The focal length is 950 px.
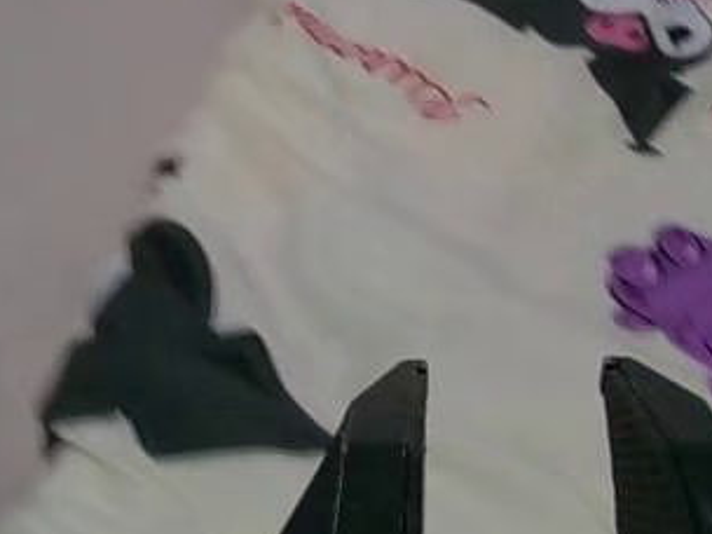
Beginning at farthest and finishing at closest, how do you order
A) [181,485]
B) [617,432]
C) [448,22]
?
[448,22], [181,485], [617,432]

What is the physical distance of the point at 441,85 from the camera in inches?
21.82

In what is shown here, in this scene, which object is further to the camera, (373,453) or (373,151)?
(373,151)

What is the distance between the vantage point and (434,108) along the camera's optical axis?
1.756ft

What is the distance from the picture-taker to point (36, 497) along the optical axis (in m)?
0.324

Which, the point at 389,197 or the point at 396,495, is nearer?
the point at 396,495

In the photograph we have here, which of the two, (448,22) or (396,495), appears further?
(448,22)

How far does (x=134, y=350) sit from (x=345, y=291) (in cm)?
9.2

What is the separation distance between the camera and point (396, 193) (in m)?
0.473

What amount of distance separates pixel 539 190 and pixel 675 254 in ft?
0.253

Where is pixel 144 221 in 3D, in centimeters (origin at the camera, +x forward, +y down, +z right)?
(44.7, -2.1, -9.7)

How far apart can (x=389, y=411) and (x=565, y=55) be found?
1.760ft

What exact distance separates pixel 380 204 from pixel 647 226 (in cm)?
13.6

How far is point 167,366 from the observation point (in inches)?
14.79

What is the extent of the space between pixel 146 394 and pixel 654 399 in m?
0.295

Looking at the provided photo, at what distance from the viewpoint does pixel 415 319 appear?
1.341ft

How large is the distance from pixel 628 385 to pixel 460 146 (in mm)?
420

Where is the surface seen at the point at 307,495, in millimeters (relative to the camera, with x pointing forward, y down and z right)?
(83, 20, -4)

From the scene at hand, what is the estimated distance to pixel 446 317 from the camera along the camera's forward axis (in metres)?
0.411

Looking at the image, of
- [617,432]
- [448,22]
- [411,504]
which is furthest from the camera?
[448,22]

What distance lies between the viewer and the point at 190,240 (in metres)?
0.428

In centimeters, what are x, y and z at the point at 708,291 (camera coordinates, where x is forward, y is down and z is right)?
(43.6, 1.2, 16.5)

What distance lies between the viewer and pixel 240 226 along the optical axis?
43.8cm
